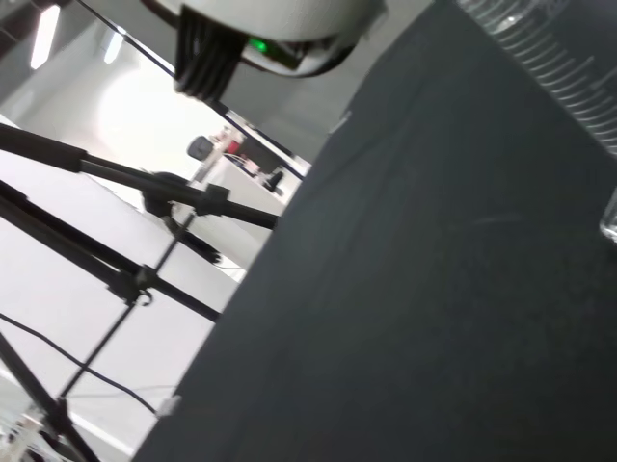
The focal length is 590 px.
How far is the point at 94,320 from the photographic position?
2.069 m

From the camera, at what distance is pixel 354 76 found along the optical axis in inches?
78.84

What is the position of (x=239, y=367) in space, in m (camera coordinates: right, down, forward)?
(-0.053, 0.101, 0.439)

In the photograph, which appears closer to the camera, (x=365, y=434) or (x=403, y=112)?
(x=365, y=434)

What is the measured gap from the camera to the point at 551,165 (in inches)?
9.90

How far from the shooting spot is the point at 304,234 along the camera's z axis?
53.8 centimetres

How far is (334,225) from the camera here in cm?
47.4

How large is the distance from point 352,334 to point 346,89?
6.048 ft

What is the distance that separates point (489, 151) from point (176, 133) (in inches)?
271.62

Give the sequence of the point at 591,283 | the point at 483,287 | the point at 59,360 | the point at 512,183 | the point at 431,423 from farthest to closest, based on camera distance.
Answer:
the point at 59,360
the point at 512,183
the point at 483,287
the point at 431,423
the point at 591,283

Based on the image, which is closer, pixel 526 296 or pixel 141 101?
pixel 526 296

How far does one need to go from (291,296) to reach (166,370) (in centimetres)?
181.0

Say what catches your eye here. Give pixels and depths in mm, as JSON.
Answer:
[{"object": "graduated cylinder", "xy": [549, 64], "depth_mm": 150}]

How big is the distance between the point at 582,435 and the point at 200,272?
8.250ft

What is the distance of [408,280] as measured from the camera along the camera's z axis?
294 millimetres

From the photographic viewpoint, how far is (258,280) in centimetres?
57.0

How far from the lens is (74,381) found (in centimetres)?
74.9

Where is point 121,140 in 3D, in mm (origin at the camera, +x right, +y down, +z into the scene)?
(-2162, -1057, 6770)
